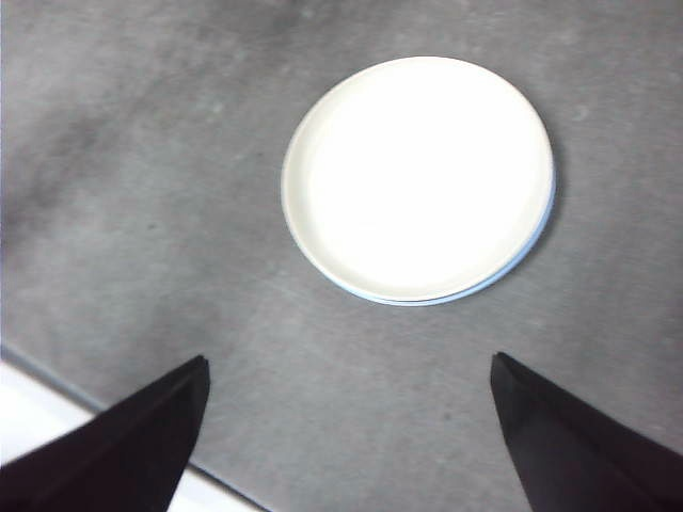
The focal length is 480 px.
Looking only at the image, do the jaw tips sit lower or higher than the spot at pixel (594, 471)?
higher
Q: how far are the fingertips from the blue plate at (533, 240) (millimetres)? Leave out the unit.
255
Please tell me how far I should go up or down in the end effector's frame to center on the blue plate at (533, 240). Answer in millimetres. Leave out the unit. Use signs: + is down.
42
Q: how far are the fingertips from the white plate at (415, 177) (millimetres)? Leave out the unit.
295
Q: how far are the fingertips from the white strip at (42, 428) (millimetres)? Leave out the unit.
396
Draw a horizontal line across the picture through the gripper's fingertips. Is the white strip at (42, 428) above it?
no
